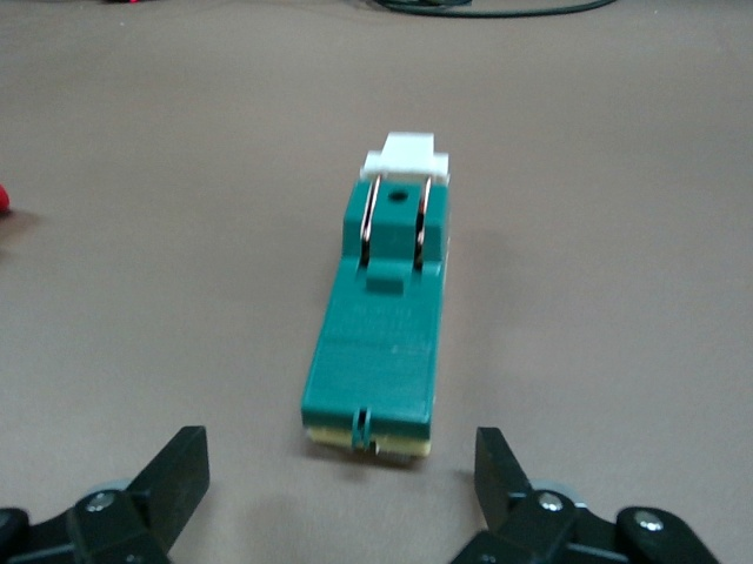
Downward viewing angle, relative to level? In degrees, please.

~47°

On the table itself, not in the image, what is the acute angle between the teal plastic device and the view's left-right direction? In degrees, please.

~80°

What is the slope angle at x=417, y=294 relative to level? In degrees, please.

~0°

